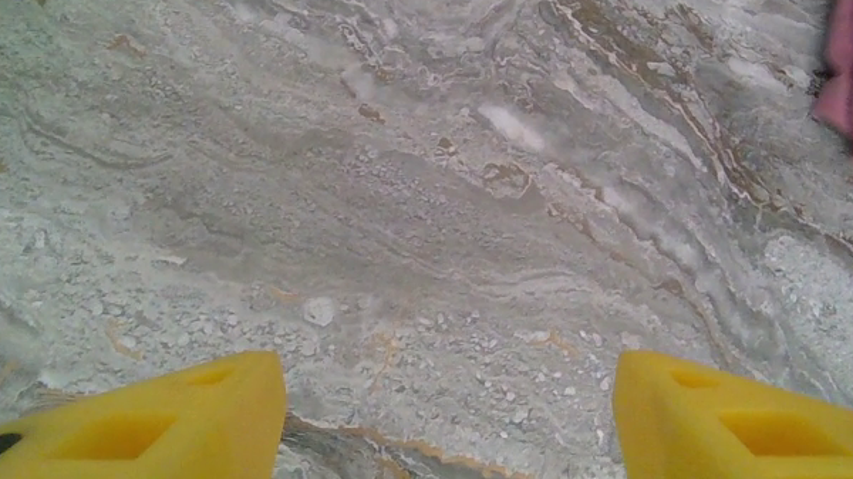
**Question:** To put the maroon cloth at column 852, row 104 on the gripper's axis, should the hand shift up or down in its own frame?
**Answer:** Shift down.

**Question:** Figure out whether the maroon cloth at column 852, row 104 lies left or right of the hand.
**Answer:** The answer is right.

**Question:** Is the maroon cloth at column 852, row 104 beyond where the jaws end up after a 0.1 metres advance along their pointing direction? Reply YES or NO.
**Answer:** YES

